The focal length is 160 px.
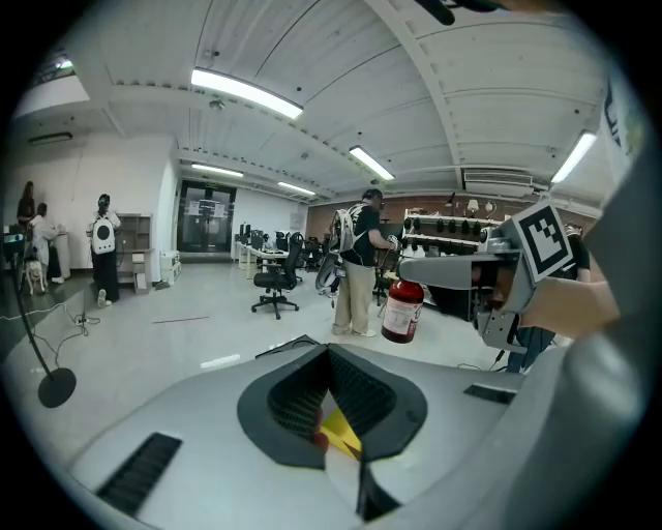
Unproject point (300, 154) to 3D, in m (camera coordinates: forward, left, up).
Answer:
(3.055, 0.716, 2.455)

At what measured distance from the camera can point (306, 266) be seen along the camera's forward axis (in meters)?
5.574

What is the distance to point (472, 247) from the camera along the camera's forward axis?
7.755 feet

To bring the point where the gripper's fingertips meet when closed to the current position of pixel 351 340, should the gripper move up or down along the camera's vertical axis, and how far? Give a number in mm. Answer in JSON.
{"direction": "down", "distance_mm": 861}

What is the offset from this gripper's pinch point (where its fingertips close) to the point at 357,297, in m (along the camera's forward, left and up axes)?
(1.513, -0.257, -0.304)

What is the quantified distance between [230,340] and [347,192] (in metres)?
5.264

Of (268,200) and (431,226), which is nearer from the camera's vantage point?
(431,226)

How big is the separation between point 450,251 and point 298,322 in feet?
9.902

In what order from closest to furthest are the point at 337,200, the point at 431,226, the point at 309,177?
the point at 431,226
the point at 309,177
the point at 337,200

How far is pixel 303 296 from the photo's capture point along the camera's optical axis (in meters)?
2.930

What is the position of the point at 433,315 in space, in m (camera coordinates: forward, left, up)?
(2.649, -1.972, -0.998)

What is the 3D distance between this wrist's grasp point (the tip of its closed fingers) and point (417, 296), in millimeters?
102

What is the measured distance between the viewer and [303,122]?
1.962 m

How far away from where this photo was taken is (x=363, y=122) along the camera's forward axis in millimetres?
1849

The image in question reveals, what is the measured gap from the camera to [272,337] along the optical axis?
160.5cm

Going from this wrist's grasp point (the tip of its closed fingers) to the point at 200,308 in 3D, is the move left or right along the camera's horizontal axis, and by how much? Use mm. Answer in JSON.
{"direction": "left", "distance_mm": 1921}

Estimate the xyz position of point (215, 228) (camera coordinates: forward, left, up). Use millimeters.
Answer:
(4787, 4194, 1287)

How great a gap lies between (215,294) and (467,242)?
472.3 cm

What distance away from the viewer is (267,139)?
7.974ft

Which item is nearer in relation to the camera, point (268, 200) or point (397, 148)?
point (397, 148)

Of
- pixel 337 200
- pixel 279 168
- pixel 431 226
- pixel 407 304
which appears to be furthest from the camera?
pixel 337 200

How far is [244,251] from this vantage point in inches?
174.07

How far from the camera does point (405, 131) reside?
1869mm

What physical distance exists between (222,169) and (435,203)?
202.06 inches

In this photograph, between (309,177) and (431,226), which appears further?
(309,177)

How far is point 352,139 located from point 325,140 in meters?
0.499

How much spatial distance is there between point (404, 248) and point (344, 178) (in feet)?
8.584
